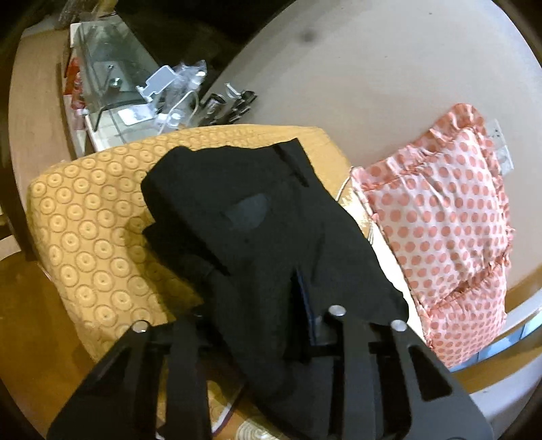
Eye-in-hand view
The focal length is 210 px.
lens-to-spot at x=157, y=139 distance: 12.6 cm
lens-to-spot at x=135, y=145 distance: 11.1 cm
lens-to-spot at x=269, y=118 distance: 59.2 cm
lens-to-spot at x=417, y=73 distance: 34.3 cm
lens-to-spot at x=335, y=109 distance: 50.2 cm
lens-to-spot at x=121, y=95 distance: 44.4 cm
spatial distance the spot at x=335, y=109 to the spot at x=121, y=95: 66.4 cm
